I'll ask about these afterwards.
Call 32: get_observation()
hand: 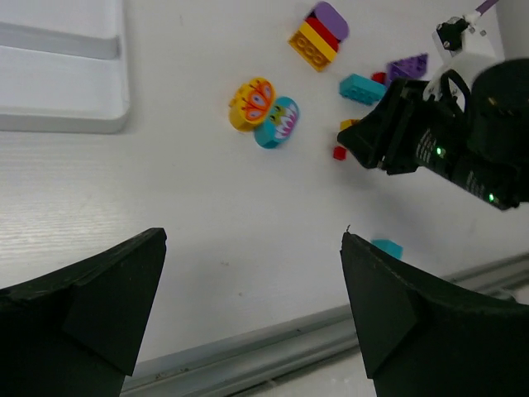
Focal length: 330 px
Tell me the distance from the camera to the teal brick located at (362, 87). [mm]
464 mm.
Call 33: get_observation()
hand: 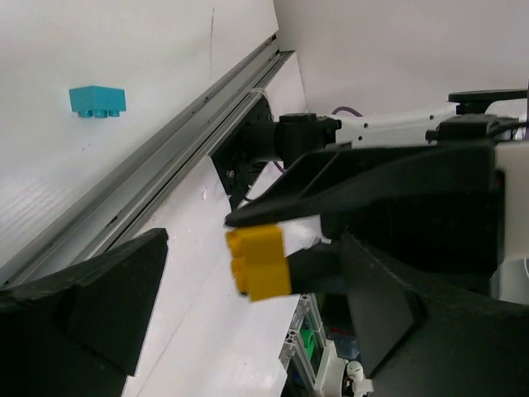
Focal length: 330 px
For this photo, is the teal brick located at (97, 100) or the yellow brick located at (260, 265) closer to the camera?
The yellow brick.
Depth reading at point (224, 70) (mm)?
479 mm.
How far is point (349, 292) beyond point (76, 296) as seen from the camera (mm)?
50 mm.
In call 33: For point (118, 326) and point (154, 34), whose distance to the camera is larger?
Point (154, 34).
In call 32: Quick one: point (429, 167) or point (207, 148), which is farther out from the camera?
Point (207, 148).
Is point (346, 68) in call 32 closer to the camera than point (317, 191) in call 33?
No.
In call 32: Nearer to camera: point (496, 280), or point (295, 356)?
Point (295, 356).
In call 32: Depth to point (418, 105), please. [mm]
320 mm.
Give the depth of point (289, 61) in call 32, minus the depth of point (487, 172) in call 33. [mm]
314 mm.
